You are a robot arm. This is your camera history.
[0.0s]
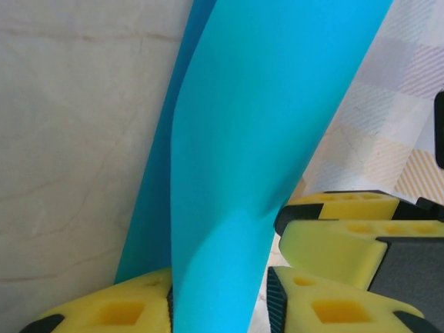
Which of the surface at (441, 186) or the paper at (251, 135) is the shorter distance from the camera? The paper at (251, 135).
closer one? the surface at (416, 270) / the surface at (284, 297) The surface at (284, 297).
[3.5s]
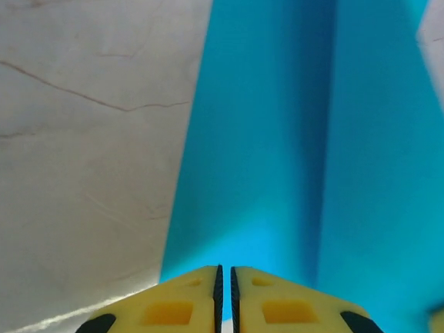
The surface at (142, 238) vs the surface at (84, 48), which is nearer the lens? The surface at (84, 48).
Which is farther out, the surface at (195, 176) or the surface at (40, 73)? The surface at (195, 176).
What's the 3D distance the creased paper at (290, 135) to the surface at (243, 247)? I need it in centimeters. Approx. 4.4 cm.
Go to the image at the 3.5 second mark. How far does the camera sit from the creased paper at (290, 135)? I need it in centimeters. Approx. 10.4 cm.
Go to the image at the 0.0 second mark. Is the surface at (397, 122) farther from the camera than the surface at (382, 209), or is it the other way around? The surface at (397, 122).
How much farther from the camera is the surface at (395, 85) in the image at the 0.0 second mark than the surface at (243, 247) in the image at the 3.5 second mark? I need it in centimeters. 12.5 cm.
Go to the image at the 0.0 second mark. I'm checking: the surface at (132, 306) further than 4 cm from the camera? Yep.
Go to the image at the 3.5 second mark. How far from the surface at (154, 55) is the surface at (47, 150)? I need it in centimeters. Approx. 3.2 cm.
